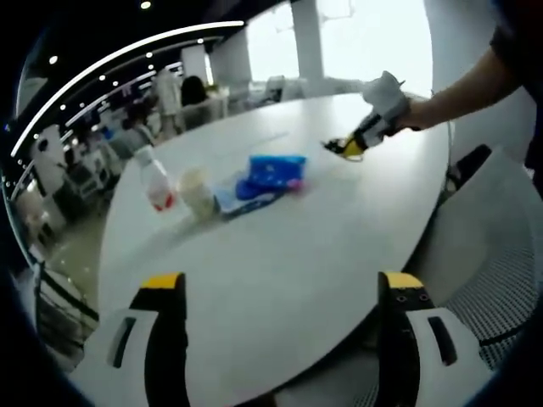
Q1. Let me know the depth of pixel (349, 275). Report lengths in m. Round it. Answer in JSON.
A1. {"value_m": 0.22}

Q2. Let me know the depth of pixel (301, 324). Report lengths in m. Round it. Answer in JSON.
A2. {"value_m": 0.18}

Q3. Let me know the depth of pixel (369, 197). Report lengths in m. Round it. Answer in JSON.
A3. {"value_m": 0.34}

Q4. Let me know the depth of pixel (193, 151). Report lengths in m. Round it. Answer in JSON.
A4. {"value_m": 0.66}

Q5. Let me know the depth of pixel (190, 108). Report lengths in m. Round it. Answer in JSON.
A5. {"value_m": 1.15}

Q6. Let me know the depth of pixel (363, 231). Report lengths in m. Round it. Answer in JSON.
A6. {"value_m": 0.28}

